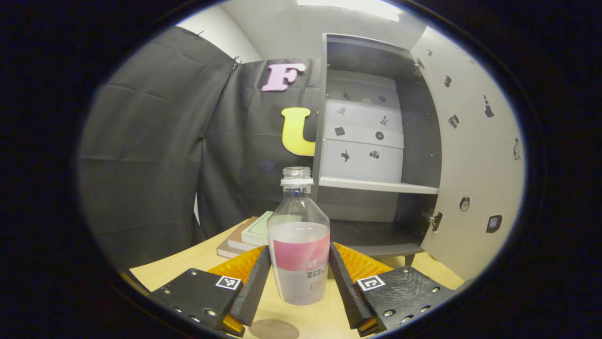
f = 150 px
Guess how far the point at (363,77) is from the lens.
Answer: 60.6 centimeters
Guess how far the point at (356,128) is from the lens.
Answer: 60.4 centimeters
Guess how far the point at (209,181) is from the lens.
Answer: 87.5 centimeters
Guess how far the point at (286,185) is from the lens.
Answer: 12.8 centimeters
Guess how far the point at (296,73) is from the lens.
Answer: 87.9 centimeters
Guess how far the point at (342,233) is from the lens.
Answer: 45.4 centimeters
